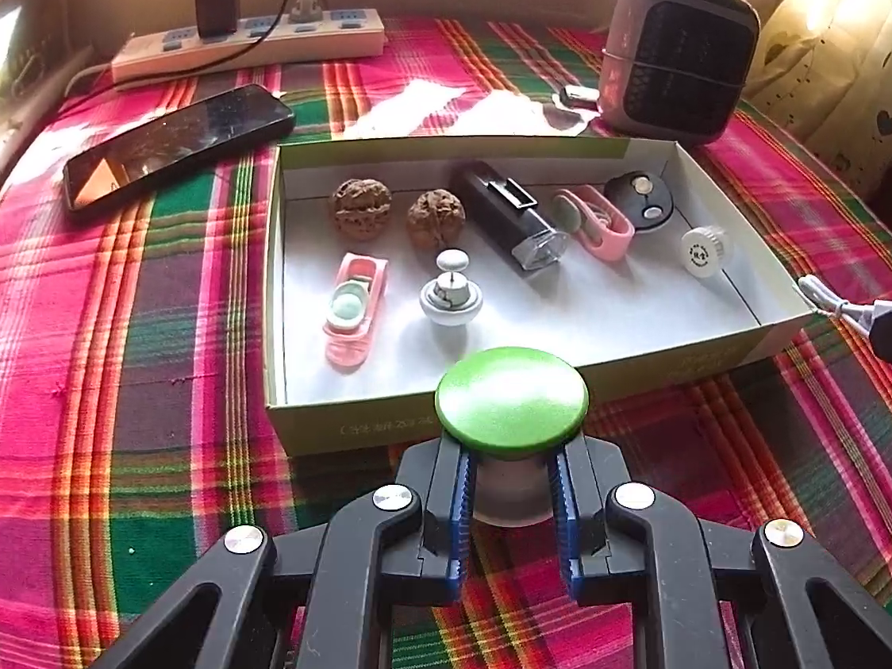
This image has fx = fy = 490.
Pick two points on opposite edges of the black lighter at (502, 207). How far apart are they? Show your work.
Real size: about 7.2 cm
Opposite edges: (462, 163), (553, 264)
Apparent size = sqrt((553 - 462)^2 + (264 - 163)^2) = 136 px
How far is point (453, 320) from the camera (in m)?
0.195
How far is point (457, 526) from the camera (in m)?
0.073
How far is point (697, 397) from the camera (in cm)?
20.5
